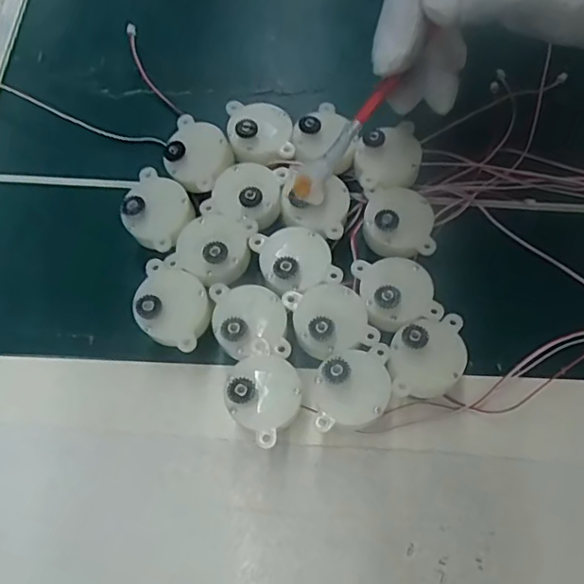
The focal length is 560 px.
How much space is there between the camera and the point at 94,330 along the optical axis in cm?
27.1

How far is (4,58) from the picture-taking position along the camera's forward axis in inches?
13.61

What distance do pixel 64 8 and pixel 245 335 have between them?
0.839ft

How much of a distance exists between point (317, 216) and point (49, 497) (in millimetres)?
171

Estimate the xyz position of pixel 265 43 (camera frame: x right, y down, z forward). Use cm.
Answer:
(-1.5, -14.7, 35.1)

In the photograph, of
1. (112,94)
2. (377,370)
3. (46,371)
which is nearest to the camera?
(377,370)

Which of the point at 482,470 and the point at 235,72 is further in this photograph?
the point at 235,72

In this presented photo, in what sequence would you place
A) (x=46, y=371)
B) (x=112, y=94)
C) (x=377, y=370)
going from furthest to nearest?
(x=112, y=94), (x=46, y=371), (x=377, y=370)

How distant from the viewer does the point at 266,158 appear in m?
0.280

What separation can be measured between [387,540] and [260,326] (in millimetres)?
106

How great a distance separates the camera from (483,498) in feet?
0.741

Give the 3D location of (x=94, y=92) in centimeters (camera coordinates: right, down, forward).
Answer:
(-11.1, -11.1, 33.3)

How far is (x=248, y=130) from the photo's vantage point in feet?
0.915

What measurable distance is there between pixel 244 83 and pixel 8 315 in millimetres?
180

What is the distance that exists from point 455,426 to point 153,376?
140 mm

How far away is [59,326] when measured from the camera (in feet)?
0.895

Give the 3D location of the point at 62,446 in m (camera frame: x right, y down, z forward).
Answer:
(-0.101, 0.069, 0.245)

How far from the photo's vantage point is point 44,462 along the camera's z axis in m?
0.242

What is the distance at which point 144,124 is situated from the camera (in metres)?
0.321

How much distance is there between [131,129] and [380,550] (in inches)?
9.89

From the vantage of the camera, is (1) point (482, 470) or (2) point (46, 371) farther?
(2) point (46, 371)

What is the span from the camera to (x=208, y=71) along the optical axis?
33.7 centimetres

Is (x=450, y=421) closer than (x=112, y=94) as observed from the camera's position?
Yes
